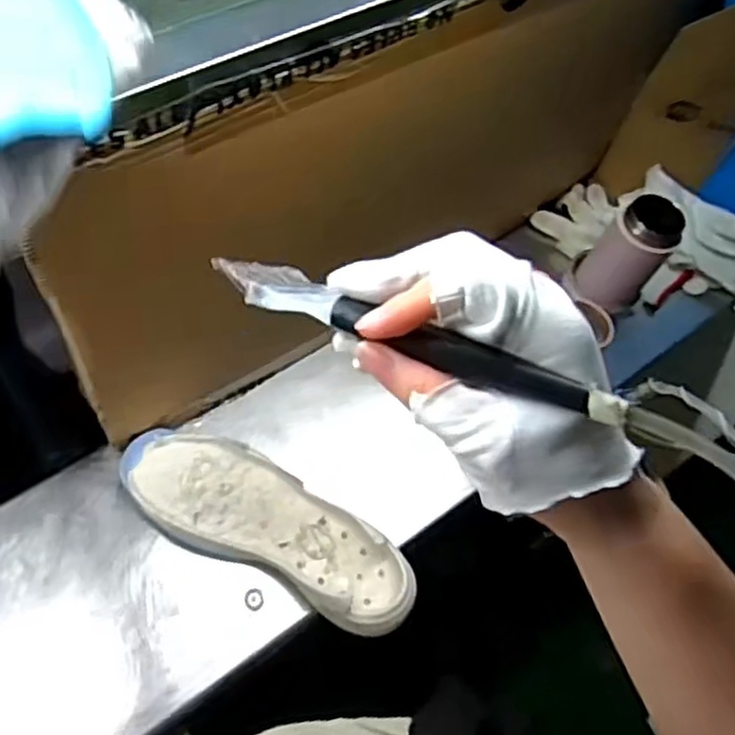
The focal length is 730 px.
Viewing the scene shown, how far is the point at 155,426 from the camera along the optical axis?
706 millimetres

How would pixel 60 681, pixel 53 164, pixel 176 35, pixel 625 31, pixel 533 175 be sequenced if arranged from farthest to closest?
1. pixel 533 175
2. pixel 625 31
3. pixel 60 681
4. pixel 176 35
5. pixel 53 164

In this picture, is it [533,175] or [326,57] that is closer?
[326,57]

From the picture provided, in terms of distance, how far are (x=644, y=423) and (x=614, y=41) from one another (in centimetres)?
64.4

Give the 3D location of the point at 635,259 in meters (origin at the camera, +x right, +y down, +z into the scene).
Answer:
(0.273, -0.115, 0.775)

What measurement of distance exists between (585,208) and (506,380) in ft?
2.464

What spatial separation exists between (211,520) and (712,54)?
675mm

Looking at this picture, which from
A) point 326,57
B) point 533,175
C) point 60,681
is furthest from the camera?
point 533,175

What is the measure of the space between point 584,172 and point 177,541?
660mm

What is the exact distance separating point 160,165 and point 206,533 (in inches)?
13.27

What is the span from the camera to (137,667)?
65.1 centimetres

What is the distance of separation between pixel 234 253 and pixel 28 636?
1.279 ft

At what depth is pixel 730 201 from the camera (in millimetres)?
952

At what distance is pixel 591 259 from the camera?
2.665 feet

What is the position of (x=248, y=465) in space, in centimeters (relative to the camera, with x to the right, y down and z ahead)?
(-11.5, 9.0, 70.2)

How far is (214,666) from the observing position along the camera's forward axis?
0.661 meters

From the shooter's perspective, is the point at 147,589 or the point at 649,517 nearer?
the point at 649,517

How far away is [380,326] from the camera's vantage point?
271mm

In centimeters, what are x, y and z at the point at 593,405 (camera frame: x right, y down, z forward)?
(7.5, 1.1, 25.8)

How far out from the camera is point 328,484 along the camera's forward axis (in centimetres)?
72.8

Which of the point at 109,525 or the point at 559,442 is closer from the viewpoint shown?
the point at 559,442

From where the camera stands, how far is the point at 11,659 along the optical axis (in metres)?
0.628

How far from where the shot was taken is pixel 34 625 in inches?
25.08
